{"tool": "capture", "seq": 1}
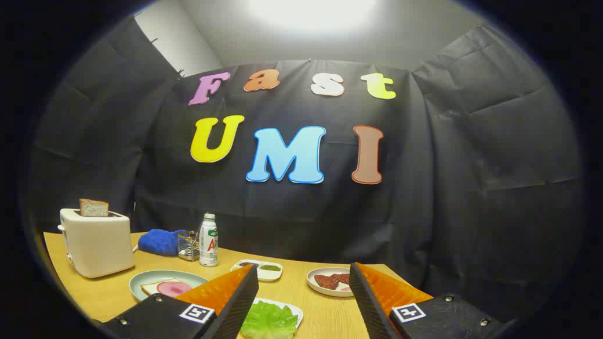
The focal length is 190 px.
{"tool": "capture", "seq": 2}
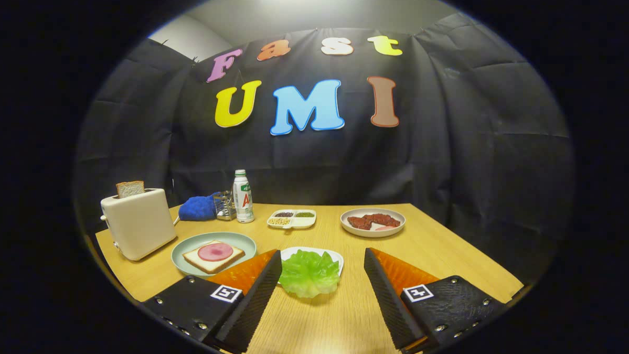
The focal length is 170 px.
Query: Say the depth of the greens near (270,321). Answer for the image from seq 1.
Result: Depth: 22.9 cm.
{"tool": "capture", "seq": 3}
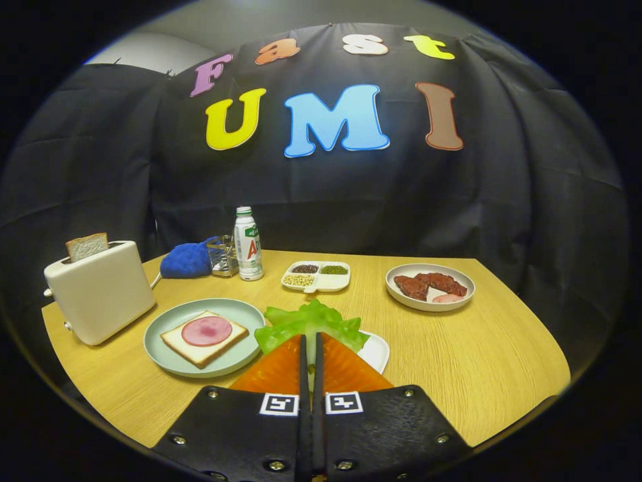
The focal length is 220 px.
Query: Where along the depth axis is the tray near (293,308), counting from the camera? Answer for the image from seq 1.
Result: About 30.4 cm.
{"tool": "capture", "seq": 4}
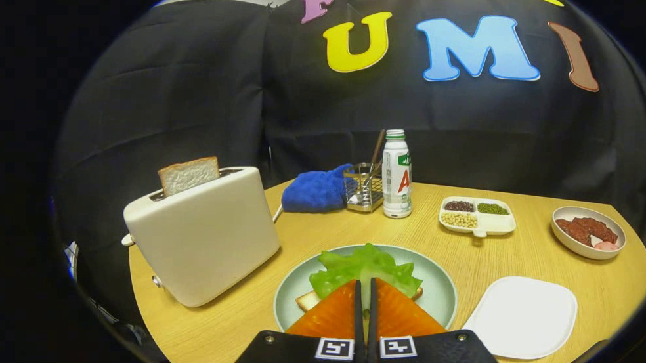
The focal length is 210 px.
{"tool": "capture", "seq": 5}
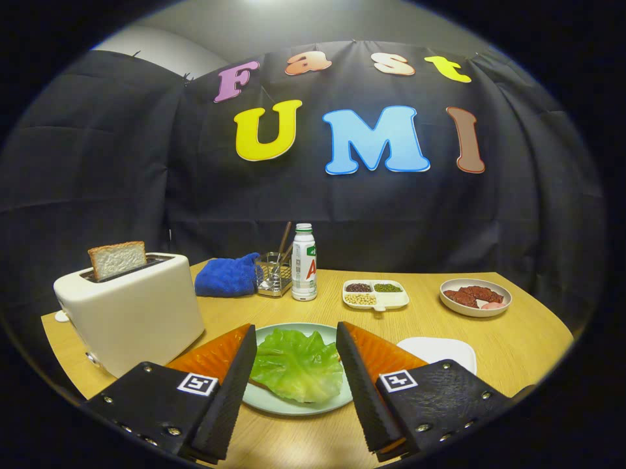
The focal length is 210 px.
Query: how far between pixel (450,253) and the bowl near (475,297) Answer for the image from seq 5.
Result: My estimate is 29.1 cm.
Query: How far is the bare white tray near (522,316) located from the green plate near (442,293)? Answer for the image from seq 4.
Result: Just about 11.8 cm.
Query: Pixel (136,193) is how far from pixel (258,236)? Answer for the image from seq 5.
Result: About 69.4 cm.
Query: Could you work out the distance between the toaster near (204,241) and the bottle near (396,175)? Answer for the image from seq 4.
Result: Around 36.3 cm, point to point.
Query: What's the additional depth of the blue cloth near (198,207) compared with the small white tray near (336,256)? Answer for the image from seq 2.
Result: The blue cloth near (198,207) is 21.4 cm farther back.
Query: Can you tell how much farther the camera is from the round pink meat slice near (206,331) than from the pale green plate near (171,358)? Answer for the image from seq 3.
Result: By about 6.4 cm.
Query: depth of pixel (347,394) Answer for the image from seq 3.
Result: Roughly 6.3 cm.
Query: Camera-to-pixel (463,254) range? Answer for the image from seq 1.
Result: Roughly 44.0 cm from the viewpoint.
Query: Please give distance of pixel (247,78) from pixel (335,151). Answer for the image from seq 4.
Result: Somewhere around 71.4 cm.
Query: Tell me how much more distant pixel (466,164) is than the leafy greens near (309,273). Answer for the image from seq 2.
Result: Close to 27.5 cm.
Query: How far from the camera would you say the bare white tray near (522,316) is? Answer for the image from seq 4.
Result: It's roughly 11.1 cm from the lens.
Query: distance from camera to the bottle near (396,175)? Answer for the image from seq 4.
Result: Approximately 41.2 cm.
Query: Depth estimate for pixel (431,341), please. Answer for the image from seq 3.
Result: Somewhere near 27.5 cm.
